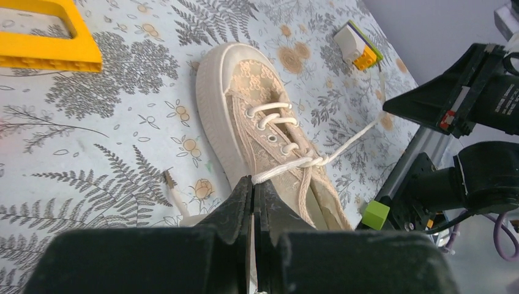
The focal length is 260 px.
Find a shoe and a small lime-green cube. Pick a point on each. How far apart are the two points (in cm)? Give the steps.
Shoe: at (264, 148), depth ≈ 21.9 cm
Small lime-green cube: at (377, 211), depth ≈ 34.5 cm
Gap across the image ≈ 17.1 cm
Depth gap = 34.5 - 21.9 = 12.6 cm
Straight-line distance = sqrt(gap across the image^2 + depth gap^2) = sqrt(17.1^2 + 12.6^2) = 21.2 cm
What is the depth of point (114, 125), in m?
0.221
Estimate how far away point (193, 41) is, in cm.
29.9
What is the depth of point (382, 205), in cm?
35.2
